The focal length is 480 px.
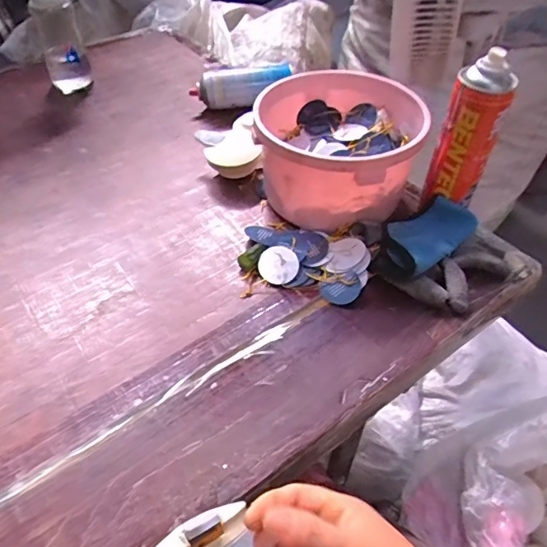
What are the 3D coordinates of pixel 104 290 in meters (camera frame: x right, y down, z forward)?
(-0.207, 0.021, 0.590)

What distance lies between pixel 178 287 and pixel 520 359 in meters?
0.692

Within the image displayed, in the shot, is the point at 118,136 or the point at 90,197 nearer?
the point at 90,197

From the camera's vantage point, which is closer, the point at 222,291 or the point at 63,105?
the point at 222,291

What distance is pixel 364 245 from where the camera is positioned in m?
0.607

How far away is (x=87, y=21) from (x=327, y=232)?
4.298 ft

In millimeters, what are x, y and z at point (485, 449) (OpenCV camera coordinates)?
(241, 200, 549)

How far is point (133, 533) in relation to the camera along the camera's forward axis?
16.12 inches

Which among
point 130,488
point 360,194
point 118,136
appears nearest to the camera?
point 130,488

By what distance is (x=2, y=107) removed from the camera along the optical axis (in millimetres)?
879

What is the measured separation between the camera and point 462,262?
1.933ft

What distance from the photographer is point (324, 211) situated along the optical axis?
61.4cm

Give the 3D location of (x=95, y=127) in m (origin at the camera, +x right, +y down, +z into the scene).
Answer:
(-0.310, -0.255, 0.843)

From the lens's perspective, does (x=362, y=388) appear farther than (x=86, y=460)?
Yes

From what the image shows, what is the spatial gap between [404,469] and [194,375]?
20.42 inches

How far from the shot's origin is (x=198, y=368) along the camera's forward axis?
1.701 feet

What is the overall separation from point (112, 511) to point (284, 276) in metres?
0.310

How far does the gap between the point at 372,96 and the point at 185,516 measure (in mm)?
573

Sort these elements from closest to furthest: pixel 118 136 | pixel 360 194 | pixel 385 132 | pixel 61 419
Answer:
pixel 61 419, pixel 360 194, pixel 385 132, pixel 118 136

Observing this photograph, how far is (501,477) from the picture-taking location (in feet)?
1.753

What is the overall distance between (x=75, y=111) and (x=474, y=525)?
88.7cm

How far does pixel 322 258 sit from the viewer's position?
609mm

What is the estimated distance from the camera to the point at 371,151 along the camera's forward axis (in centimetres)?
64.0
